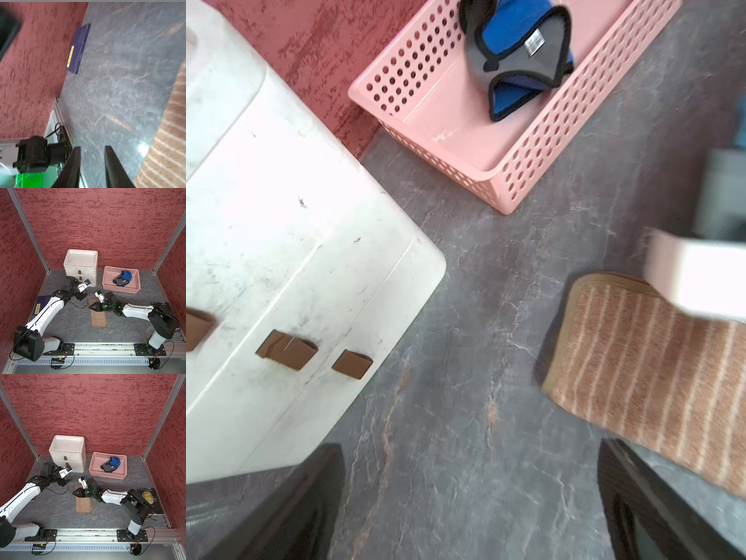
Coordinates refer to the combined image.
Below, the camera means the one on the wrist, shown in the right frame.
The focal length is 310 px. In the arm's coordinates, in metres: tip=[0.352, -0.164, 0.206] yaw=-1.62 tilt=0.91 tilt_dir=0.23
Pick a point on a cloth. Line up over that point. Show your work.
Cloth: pixel (671, 384)
Spot straight below the gripper: (549, 431)
Error right in the image: about 0.099 m
Error up in the image: about 0.033 m
Image right, in the arm's axes = (cos(yaw), sin(yaw)) = (cos(-1.62), sin(-1.62)) = (-0.049, -0.999)
Image up, in the arm's axes = (-sin(yaw), cos(yaw)) = (0.999, -0.049)
Move = error right * image right + error up * image up = 0.099 * (-0.049, -0.999) + 0.033 * (0.999, -0.049) = (0.028, -0.101) m
Target = tip + move = (0.352, -0.164) + (0.028, -0.101) = (0.380, -0.265) m
Distance to move = sqrt(0.028^2 + (-0.101)^2) = 0.105 m
Lined up already (within 0.02 m)? 0.105 >= 0.02, so no
